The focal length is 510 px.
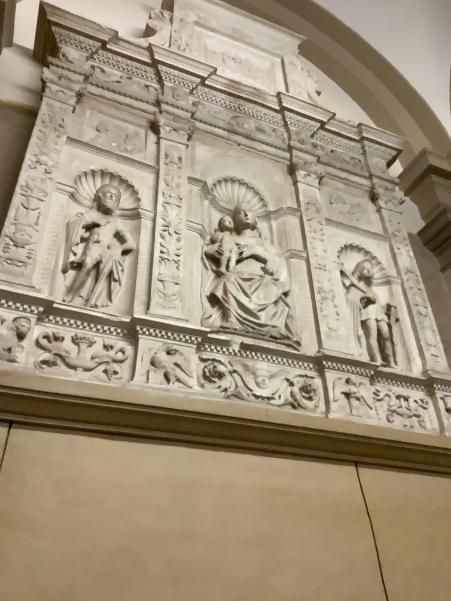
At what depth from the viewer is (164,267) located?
6.93ft

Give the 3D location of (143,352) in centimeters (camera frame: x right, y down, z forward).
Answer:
(-30, 19, 181)

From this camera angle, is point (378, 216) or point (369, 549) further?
point (378, 216)

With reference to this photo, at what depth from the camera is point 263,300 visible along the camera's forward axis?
2238mm

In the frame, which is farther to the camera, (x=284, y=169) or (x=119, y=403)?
(x=284, y=169)

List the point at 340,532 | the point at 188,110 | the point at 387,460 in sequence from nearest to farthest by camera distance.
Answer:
the point at 340,532 < the point at 387,460 < the point at 188,110

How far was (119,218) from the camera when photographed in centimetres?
221

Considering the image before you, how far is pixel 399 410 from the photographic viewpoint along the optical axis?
216 centimetres

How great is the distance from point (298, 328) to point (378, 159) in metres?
1.62

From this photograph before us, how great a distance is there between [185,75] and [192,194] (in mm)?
889

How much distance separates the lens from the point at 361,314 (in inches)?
97.5

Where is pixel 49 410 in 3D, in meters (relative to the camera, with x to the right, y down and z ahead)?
(-0.52, 0.33, 1.50)

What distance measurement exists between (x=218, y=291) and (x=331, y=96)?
237cm

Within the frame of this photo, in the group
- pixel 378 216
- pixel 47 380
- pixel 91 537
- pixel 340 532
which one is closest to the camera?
pixel 91 537

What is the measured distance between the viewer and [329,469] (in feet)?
5.98

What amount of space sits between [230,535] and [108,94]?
7.07 feet

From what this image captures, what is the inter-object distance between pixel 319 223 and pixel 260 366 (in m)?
1.06

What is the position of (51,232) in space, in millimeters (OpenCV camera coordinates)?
(-682, -260, 1986)

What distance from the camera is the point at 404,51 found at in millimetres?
3902

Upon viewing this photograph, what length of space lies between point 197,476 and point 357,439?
0.63 metres

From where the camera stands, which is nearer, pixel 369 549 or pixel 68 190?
pixel 369 549

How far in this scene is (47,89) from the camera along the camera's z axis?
2.37 metres

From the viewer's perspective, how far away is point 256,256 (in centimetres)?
239
